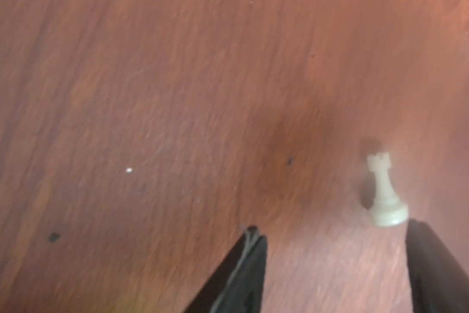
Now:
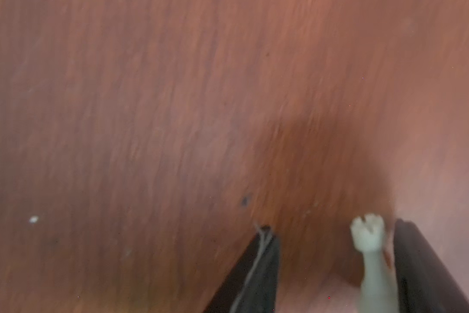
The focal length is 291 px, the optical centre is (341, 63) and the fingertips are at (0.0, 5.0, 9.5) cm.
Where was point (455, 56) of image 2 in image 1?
[435, 65]
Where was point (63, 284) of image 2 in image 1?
[145, 223]
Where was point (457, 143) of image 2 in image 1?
[436, 125]
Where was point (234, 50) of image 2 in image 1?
[290, 51]
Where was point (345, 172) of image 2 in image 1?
[361, 143]
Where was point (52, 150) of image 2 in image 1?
[151, 116]
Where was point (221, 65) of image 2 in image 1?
[280, 61]
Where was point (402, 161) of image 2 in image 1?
[401, 136]
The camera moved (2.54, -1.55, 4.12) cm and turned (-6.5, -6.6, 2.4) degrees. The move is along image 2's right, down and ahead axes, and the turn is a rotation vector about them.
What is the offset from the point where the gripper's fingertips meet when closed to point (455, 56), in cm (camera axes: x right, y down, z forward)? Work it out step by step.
Match in image 1: (435, 65)
Lens distortion: small
Without the rotation = (435, 65) rotated by (6.5, 6.6, -2.4) degrees = (474, 26)
Disparity in y = 26 - 56 = -30 px
Pixels from centre = 26 - 63 = -37 px
Depth = (focal length * move down - pixels from centre * move ahead) / disparity = (291 * (-1.55) - (-37) * 4.12) / (-30) = (-451.05 - (-152.44)) / (-30) = -298.61 / (-30) = 10.0 cm
Right of the camera = (x - centre x) * depth / focal length = (455 - 341) * 10.0 / 291 = 3.9 cm
Down from the camera = (y - centre y) * depth / focal length = (56 - 63) * 10.0 / 291 = -0.2 cm
Offset = (right, down, depth) - fingertips = (3.9, -0.2, 10.0) - (0.0, 5.0, 9.5) = (3.9, -5.2, 0.5) cm
Is that point where the fingertips would close? no
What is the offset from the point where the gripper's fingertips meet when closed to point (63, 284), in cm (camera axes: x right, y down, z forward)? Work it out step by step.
Match in image 1: (145, 223)
Lens distortion: small
Without the rotation = (145, 223) rotated by (6.5, 6.6, -2.4) degrees = (204, 180)
Disparity in x = 204 - 63 = 141 px
Pixels from centre = 204 - 341 = -137 px
Depth = (focal length * move right - pixels from centre * move ahead) / disparity = (291 * 2.54 - (-137) * 4.12) / 141 = (739.14 - (-564.44)) / 141 = 1303.58 / 141 = 9.2 cm
Right of the camera ≈ -8.9 cm
Down from the camera ≈ 6.6 cm
Offset = (right, down, depth) - fingertips = (-8.9, 6.6, 9.2) - (0.0, 5.0, 9.5) = (-8.9, 1.6, -0.3) cm
Is that point where the fingertips would close? no
